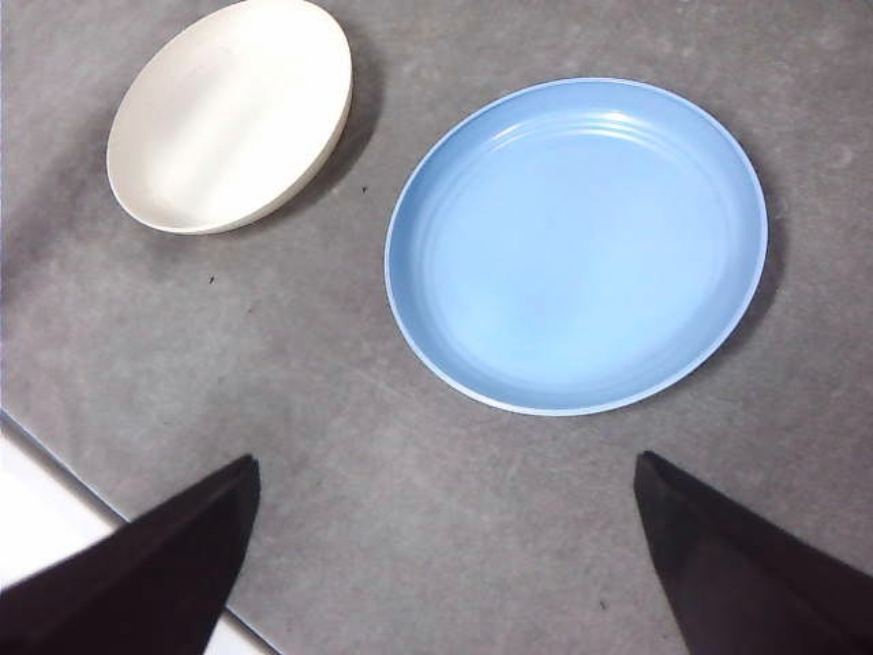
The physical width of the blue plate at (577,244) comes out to 19.7 centimeters.
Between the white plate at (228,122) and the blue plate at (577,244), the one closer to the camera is the blue plate.
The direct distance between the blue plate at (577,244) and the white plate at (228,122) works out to 28.8 centimeters.
